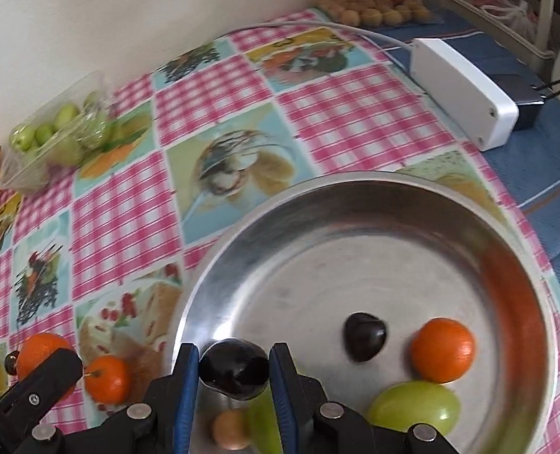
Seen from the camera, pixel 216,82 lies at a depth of 331 mm.
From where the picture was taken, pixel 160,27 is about 353 mm away.
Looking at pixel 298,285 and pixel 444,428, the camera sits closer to pixel 444,428.
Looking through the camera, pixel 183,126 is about 299 mm away.
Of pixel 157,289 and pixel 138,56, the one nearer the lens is pixel 157,289.
